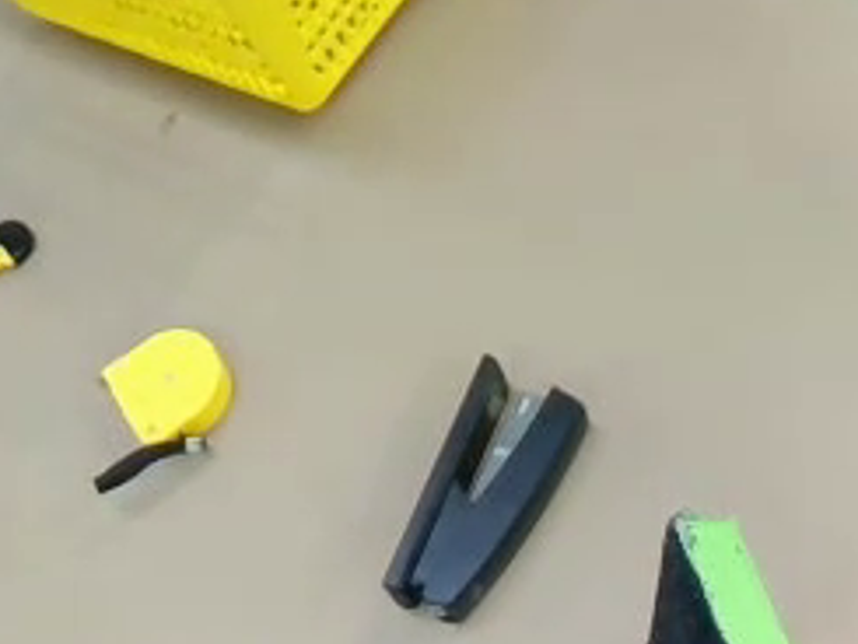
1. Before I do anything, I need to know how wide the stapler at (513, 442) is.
About 5.0 centimeters
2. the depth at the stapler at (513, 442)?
About 56.9 centimeters
